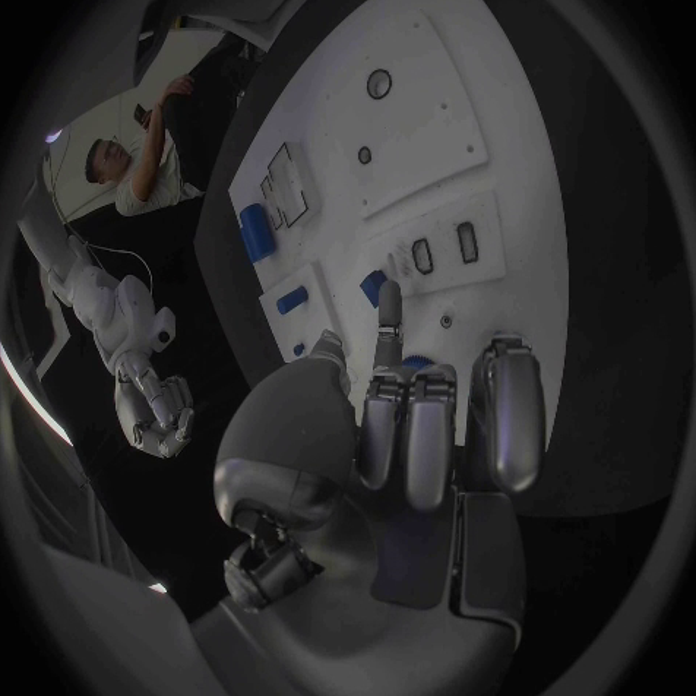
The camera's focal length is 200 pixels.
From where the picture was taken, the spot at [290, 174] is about 173 mm away.
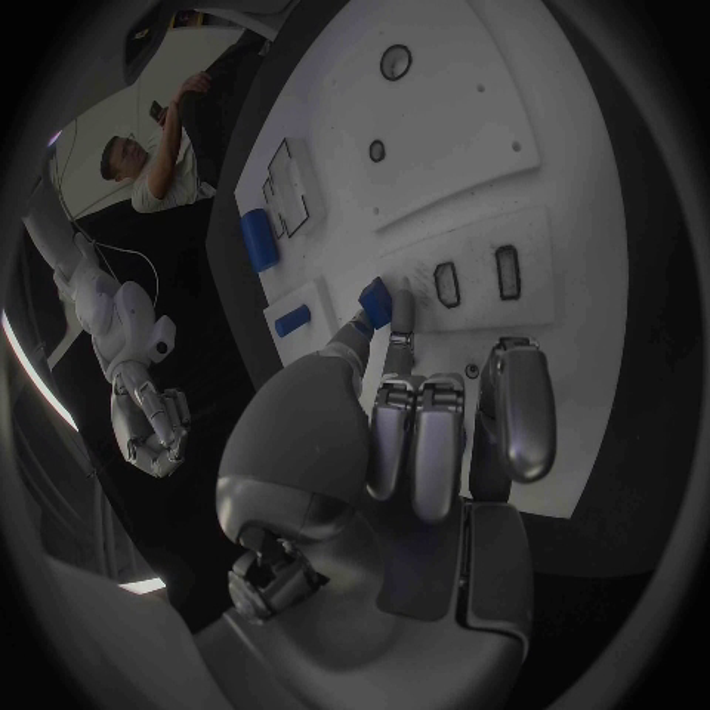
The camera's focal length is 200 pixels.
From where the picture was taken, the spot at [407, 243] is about 129 mm away.
